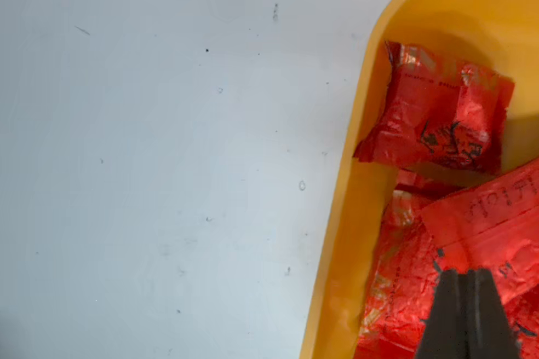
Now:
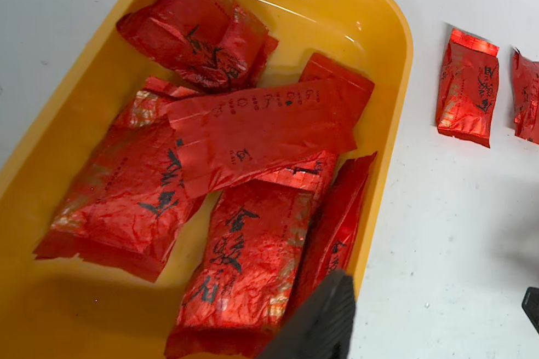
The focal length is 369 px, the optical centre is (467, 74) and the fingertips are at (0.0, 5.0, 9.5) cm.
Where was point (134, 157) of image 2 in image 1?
[405, 268]
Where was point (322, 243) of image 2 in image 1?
out of view
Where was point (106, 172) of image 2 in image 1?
[386, 283]
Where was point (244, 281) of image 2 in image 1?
out of view
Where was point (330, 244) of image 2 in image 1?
out of view
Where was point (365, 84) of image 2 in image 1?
out of view
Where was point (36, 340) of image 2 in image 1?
out of view
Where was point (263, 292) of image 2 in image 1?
out of view
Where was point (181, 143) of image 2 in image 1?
[442, 253]
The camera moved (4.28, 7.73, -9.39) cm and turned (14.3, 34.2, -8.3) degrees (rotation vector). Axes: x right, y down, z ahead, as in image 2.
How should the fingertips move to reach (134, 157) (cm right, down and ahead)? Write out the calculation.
In image 1: (405, 268)
Lens distortion: small
With the camera's turn undone = (405, 268) rotated by (-14.3, -34.2, 8.3) degrees = (-18, 506)
Parallax in y = 506 − 157 = 349 px
Pixels from centre = 506 − 74 = 432 px
Depth = (focal length × move down − pixels from centre × move ahead) / parallax = (369 × 7.73 − 432 × (-9.39)) / 349 = (2852.37 − (-4056.48)) / 349 = 6908.85 / 349 = 19.8 cm
Right of the camera ≈ -17.9 cm
Down from the camera ≈ 4.2 cm
Offset = (right, down, depth) − fingertips = (-17.9, 4.2, 19.8) − (0.0, 5.0, 9.5) = (-17.9, -0.8, 10.3) cm
Between the fingers? no
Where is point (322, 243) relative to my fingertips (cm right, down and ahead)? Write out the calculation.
In image 1: out of view, so can't triangulate
Estimated depth ≈ 22.1 cm
Right of the camera ≈ -8.7 cm
Down from the camera ≈ 9.5 cm
Offset = (right, down, depth) − fingertips = (-8.7, 9.5, 22.1) − (0.0, 5.0, 9.5) = (-8.7, 4.5, 12.6) cm
Between the fingers? no
